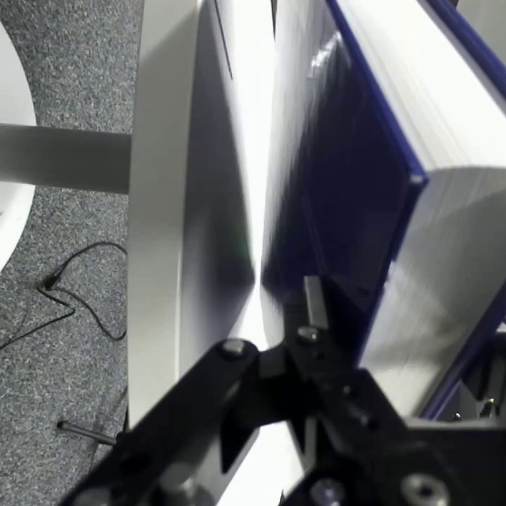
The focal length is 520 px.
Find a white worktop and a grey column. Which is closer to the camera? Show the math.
White worktop: pixel (155, 205), depth ~ 19.5 cm
Grey column: pixel (29, 157), depth ~ 75.0 cm
Depths: 19.5 < 75.0
Closer: white worktop
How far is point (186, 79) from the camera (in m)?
0.20
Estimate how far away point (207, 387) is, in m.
0.10
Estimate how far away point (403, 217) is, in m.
0.11
